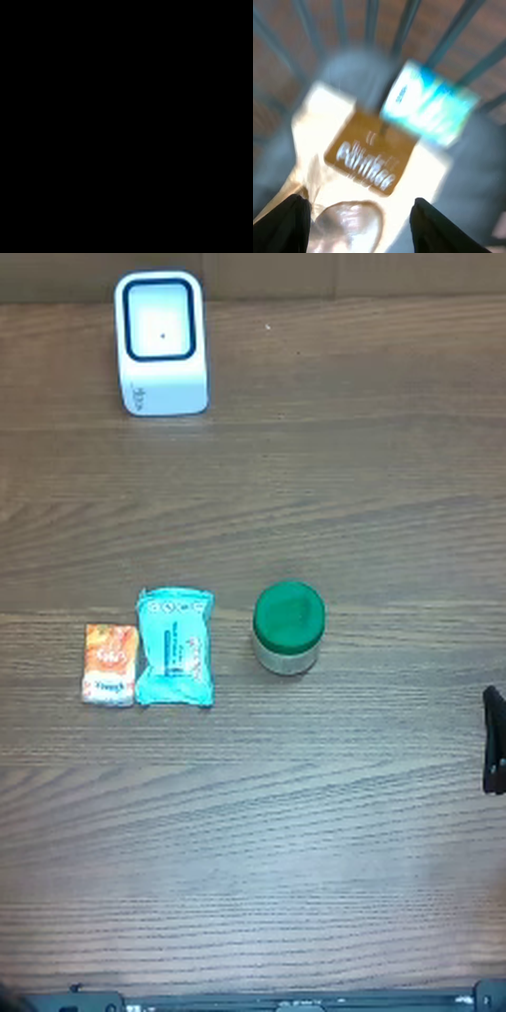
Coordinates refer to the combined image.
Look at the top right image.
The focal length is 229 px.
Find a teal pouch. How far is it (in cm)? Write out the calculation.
Position in the image: (430, 105)
Endpoints: (413, 133), (443, 78)
Size in the image = √((443 − 413)² + (133 − 78)²) = 63 px
Physical size ≈ 6.1 cm
Distance = focal length × physical size / size in the image = 229 × 6.1 / 63 = 22.2 cm
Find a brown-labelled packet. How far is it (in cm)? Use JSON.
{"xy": [371, 165], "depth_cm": 21.6}
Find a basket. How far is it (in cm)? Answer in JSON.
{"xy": [462, 29], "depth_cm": 15.5}
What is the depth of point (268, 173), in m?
0.236
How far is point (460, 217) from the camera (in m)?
0.226
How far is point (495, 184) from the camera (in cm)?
22.9
